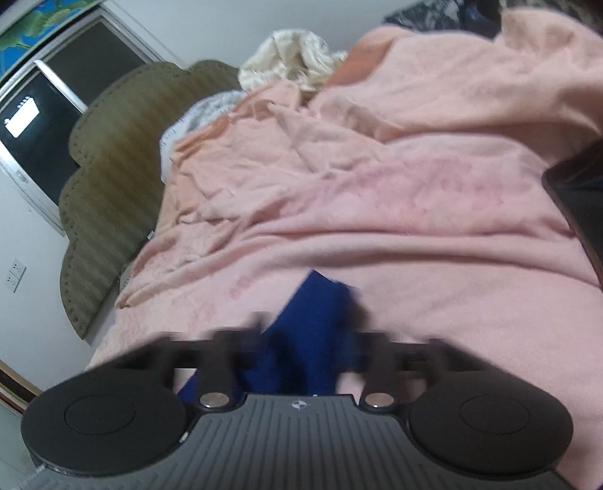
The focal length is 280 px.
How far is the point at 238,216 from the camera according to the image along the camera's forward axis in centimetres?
28.0

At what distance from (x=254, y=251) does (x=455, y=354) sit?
176mm

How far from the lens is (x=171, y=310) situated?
0.985ft

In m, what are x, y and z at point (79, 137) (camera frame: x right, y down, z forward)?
(-1.147, -0.603, 1.046)

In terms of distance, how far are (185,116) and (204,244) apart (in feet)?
1.784

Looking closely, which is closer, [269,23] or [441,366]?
[441,366]

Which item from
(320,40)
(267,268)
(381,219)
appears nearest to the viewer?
(381,219)

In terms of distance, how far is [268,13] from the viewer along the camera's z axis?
53.32 inches

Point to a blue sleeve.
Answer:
(309, 332)

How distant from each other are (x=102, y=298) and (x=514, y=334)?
5.126 ft

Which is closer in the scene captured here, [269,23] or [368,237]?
[368,237]

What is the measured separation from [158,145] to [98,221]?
1.693 feet

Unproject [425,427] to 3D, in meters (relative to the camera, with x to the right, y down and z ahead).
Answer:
(0.026, 0.036, 0.046)

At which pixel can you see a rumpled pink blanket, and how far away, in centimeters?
[396,196], 14.3 centimeters

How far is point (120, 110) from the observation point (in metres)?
1.160

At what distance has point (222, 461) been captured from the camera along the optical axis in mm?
39

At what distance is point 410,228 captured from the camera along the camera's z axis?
0.131m

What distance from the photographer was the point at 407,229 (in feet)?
0.436

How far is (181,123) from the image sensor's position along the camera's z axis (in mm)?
654
